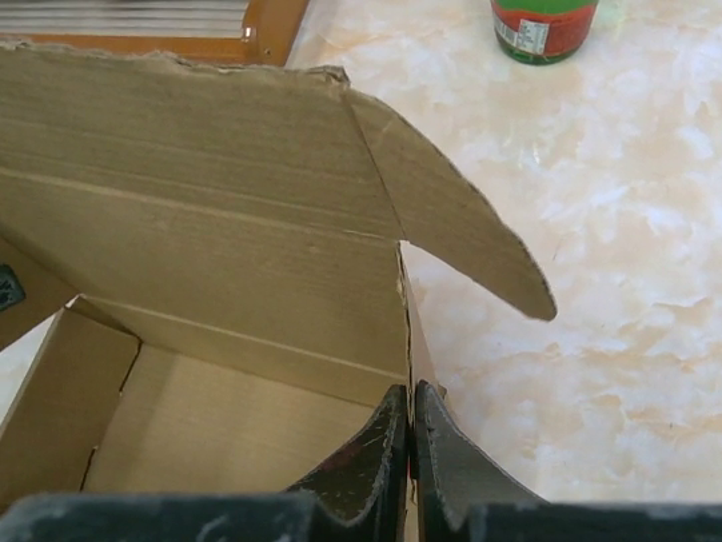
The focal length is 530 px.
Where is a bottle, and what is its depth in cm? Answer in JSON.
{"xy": [538, 32], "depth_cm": 30.7}
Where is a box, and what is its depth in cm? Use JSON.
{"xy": [220, 216], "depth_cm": 13.6}
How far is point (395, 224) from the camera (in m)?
0.116
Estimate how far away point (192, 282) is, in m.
0.181
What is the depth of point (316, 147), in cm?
10.1
